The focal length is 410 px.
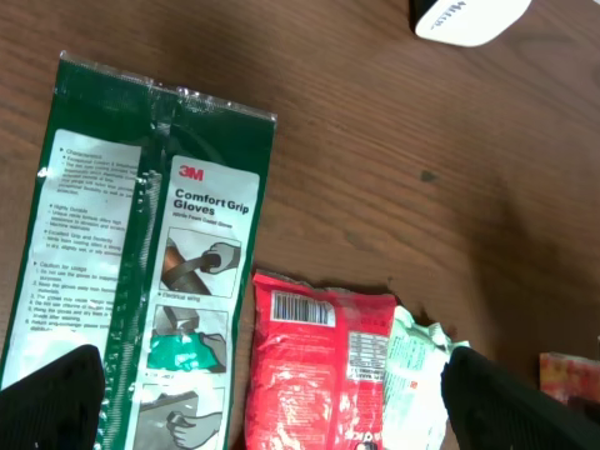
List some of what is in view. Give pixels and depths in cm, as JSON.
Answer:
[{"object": "red packet", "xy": [324, 363], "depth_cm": 26.2}, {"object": "green glove pack", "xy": [136, 250], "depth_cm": 23.7}]

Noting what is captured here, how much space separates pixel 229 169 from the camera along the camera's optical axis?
10.64 inches

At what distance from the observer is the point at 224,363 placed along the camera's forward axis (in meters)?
0.254

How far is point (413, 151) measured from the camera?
0.357m

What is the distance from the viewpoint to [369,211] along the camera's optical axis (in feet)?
1.087

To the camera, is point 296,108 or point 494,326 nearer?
point 296,108

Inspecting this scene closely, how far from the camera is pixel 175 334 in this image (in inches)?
9.51

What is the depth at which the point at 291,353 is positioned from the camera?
0.258 metres

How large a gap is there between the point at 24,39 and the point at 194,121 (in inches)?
4.42

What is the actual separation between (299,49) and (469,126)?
180 millimetres

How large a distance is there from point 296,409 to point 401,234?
164 millimetres

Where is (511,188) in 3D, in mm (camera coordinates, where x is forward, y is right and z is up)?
(407, 204, 36)

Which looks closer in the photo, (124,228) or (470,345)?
(124,228)

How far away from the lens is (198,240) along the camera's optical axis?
25.3 cm

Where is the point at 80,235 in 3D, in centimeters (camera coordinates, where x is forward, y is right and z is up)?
(22.7, -12.8, -0.6)

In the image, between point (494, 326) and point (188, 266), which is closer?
point (188, 266)

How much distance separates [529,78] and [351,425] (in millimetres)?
387

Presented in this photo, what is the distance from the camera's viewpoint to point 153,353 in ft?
0.774
